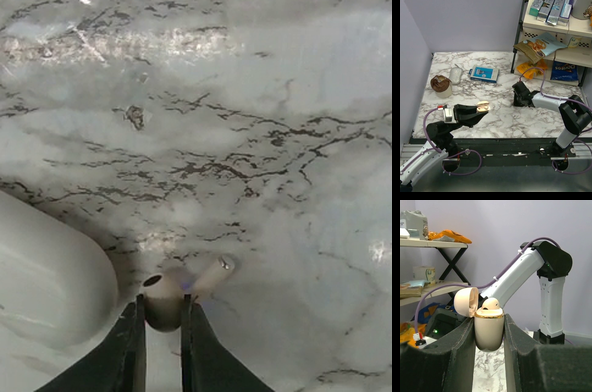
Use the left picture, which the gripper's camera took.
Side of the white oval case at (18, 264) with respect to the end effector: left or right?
left

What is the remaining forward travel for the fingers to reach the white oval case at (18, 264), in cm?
0.7

